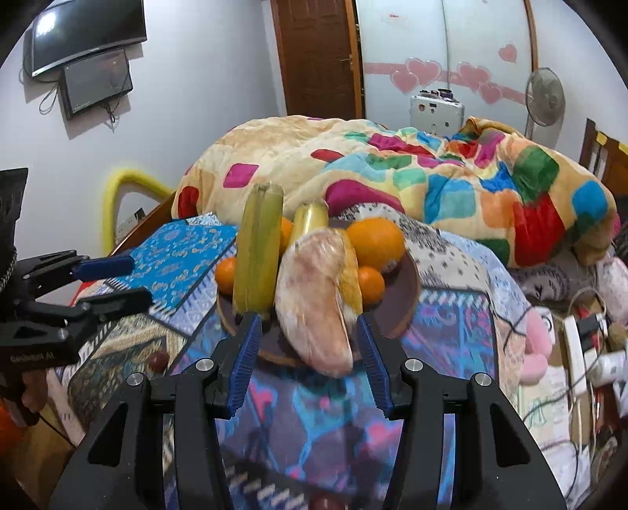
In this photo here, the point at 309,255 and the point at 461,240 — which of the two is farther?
the point at 461,240

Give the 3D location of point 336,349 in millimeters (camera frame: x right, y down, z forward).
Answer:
(19, 57, 148)

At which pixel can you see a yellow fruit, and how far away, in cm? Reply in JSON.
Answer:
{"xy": [311, 215], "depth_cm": 22.5}

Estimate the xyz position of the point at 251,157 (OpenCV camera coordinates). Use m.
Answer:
(-0.155, -0.288, 0.627)

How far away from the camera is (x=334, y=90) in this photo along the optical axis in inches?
82.65

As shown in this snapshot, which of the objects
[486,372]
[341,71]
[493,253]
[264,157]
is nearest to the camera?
[486,372]

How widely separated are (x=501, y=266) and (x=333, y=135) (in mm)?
665

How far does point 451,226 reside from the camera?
1.340ft

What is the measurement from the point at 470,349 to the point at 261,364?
7.08 inches

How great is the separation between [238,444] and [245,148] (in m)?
0.716

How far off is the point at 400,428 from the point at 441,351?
0.074 m

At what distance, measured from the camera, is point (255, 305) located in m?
0.186

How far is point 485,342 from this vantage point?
0.542 feet

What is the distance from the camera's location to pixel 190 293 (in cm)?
26.0

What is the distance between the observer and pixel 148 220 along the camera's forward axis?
632 millimetres

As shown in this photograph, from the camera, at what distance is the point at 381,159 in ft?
2.024

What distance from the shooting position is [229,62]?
1483 mm

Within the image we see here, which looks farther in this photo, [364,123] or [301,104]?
[301,104]
